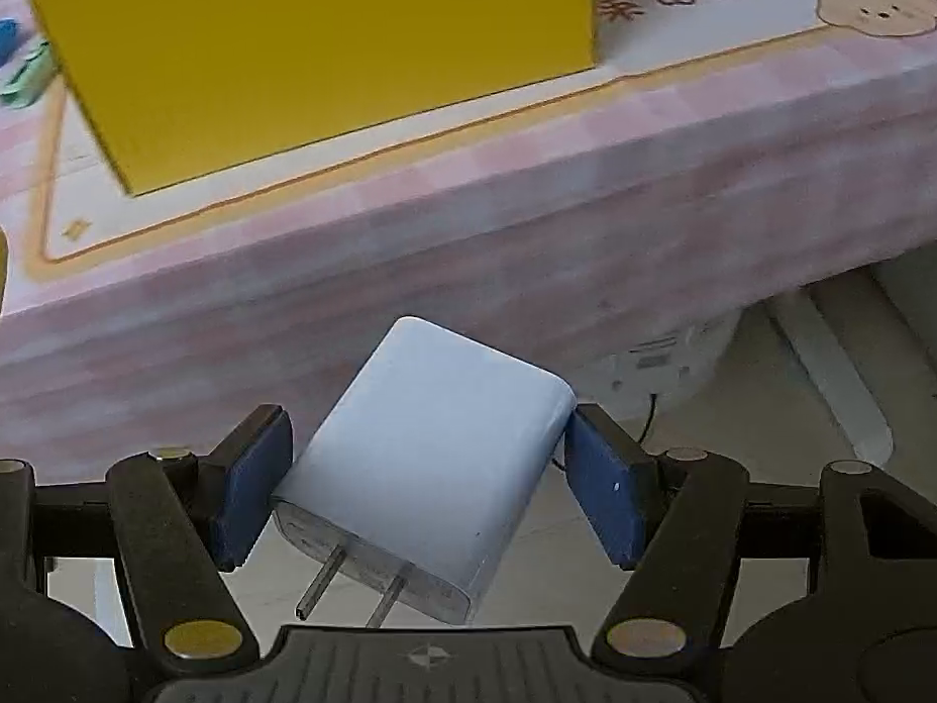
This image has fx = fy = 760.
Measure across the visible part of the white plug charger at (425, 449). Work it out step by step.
Actual size ~ 4.6 cm
Edge pixels: (359, 582), (479, 343)
Size in pixels = sqrt((479 - 359)**2 + (582 - 343)**2) = 267 px
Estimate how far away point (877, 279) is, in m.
1.032
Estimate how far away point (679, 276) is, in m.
0.393
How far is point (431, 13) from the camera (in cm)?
31.2
